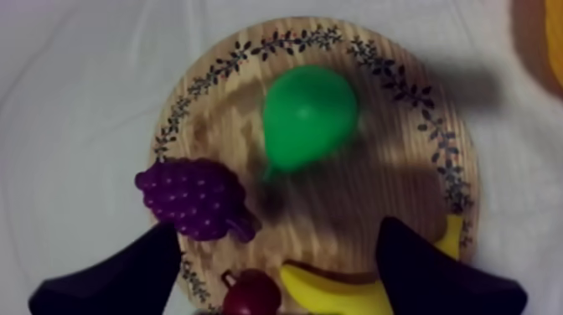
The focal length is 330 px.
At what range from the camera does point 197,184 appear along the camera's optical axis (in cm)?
25.4

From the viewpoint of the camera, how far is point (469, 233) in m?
0.205

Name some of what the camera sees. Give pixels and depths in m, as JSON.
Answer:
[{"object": "pear", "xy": [308, 117], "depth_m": 0.199}, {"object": "board", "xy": [395, 167], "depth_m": 0.230}]

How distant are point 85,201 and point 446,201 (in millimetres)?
436

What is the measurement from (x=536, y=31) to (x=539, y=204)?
0.135m

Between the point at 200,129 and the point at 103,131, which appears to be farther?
the point at 103,131

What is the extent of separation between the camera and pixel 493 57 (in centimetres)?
20.3

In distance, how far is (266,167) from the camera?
274 millimetres

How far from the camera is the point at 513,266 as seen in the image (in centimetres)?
20.3

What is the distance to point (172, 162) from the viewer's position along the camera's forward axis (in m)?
0.277

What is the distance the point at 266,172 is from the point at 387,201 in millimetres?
100

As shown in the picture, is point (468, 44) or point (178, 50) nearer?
point (468, 44)

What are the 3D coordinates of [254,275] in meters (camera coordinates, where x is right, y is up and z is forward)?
(-0.032, -0.103, 0.275)

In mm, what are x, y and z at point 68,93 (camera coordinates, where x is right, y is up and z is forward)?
(-332, 98, 397)

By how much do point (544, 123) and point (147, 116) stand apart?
37.4cm

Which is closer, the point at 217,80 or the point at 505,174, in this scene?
the point at 505,174

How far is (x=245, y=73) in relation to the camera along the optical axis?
0.270 m

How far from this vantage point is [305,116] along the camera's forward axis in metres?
0.199
